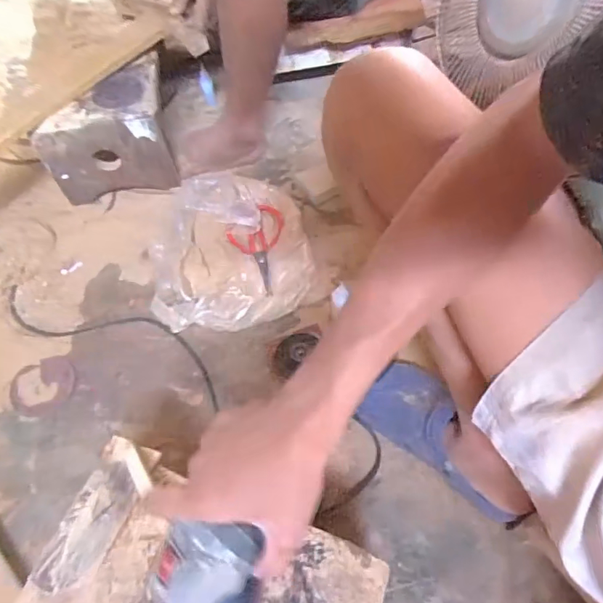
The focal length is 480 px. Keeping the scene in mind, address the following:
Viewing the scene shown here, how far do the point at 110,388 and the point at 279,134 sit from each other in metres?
0.66

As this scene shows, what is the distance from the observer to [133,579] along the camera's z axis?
46.9 cm

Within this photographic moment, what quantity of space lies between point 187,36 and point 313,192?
0.36 meters

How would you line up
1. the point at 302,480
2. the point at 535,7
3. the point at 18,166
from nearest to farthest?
the point at 302,480 → the point at 535,7 → the point at 18,166

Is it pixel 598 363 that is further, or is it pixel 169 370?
pixel 169 370

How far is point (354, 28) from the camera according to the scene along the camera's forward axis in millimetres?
938

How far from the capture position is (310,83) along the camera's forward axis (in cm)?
112.4

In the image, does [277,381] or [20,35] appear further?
[20,35]

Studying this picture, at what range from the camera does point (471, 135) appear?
1.086 feet

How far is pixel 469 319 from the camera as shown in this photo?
42.4 cm

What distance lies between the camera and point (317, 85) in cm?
113.3

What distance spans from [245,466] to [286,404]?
2.09 inches

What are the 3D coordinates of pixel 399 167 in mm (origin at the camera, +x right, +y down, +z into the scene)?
(105, -143, 513)

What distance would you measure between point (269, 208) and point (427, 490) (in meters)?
0.55

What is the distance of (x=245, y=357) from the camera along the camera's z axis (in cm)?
77.4

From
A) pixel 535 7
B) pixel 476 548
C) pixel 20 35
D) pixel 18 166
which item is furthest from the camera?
pixel 20 35

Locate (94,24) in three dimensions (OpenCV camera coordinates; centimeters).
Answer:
(-40.9, -54.7, 94.7)

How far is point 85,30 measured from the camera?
93.3 centimetres

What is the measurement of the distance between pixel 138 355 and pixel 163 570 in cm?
47.3

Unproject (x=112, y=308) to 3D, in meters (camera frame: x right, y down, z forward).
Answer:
(-0.329, 0.012, 0.836)

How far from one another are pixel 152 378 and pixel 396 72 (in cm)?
56.9

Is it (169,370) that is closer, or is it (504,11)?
(504,11)

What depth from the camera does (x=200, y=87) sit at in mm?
1088
